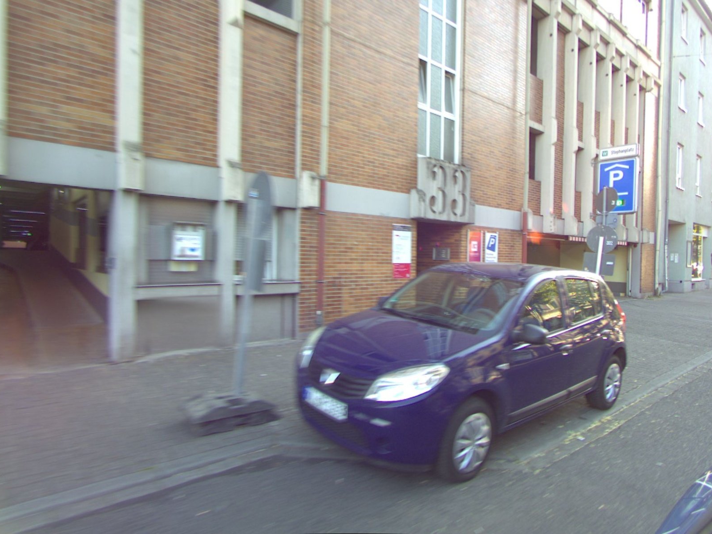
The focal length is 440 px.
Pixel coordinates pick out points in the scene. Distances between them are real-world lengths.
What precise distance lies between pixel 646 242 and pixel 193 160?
17675mm

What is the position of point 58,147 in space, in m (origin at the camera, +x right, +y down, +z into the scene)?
(-3.40, -1.32, 5.03)

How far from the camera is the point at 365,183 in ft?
26.0

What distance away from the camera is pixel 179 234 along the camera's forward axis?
5.90 metres

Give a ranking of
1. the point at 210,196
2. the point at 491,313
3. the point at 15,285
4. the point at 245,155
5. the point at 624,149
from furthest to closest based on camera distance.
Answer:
1. the point at 624,149
2. the point at 15,285
3. the point at 245,155
4. the point at 210,196
5. the point at 491,313

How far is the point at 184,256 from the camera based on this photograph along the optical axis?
596 centimetres

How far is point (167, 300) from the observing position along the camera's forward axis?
5.97 m

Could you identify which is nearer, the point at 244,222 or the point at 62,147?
the point at 62,147

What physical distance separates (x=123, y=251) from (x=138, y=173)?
0.94m

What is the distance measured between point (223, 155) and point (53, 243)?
9043 millimetres

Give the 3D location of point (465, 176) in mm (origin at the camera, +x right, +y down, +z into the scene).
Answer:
(2352, -1876, 9461)

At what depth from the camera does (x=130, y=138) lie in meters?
5.33

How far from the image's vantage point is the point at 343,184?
7602mm

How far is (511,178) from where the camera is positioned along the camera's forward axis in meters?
11.0

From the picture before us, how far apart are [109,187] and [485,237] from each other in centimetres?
782

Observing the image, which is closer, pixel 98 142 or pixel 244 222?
pixel 98 142

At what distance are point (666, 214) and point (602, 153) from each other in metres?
7.14

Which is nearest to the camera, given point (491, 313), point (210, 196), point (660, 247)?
point (491, 313)

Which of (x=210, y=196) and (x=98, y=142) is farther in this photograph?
(x=210, y=196)

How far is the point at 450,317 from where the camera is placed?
5161mm

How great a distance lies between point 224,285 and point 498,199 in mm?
7133

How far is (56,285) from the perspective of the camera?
30.1ft

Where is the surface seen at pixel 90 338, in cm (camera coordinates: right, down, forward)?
(-373, 97, 621)
